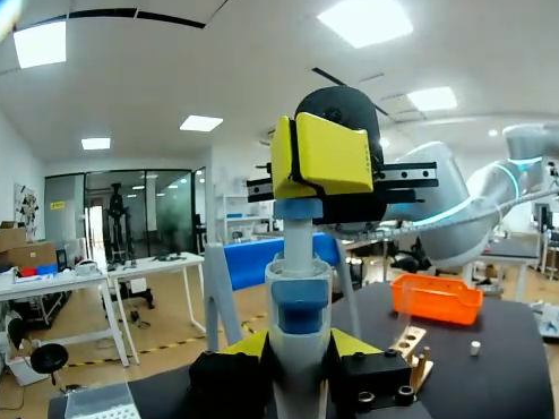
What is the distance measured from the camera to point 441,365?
329mm

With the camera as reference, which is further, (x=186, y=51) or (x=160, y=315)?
(x=160, y=315)

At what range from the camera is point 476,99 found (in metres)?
2.203

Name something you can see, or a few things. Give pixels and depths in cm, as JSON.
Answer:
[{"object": "pipette", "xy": [299, 412], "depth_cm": 9.9}]

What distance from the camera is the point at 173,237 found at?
5558mm

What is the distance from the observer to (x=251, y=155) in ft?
18.038

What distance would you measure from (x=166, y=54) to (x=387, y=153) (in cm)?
524.2

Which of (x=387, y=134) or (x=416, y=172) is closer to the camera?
(x=416, y=172)

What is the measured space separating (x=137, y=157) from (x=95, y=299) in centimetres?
350.5

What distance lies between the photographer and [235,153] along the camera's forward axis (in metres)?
5.257

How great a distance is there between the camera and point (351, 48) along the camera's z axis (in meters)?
1.847

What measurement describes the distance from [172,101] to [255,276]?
3.197 meters

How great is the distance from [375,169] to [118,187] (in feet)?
10.773

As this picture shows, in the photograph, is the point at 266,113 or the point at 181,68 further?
the point at 266,113

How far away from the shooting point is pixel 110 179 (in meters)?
4.605

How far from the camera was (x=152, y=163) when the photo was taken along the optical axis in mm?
5212

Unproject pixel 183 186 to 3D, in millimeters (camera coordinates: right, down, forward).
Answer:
(-2437, -640, 5795)

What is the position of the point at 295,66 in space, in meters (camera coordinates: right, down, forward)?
(0.142, -1.542, 2.239)
